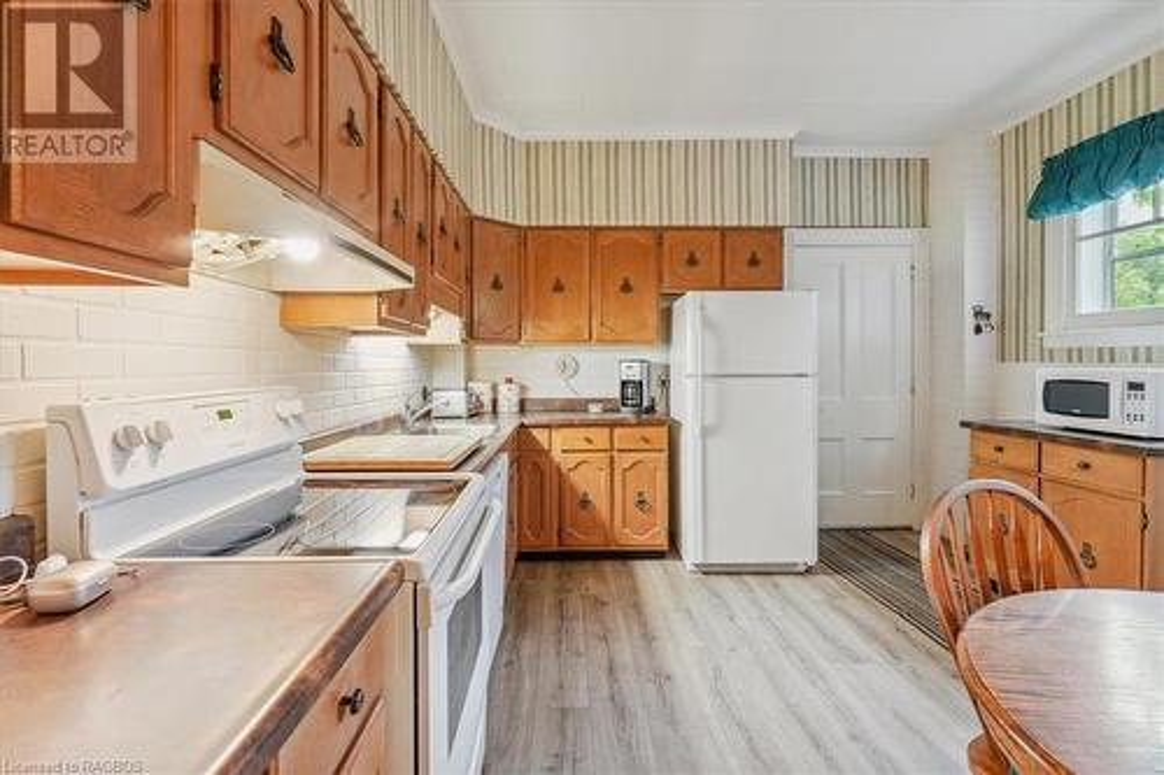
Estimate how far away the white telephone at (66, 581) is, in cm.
82.8
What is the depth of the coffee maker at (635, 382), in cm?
424.2
